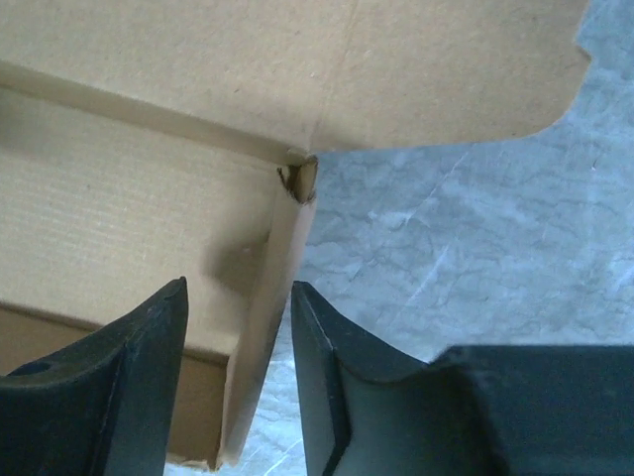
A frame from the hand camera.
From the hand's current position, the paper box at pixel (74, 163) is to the left.
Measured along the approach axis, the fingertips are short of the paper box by forty-three millimetres.
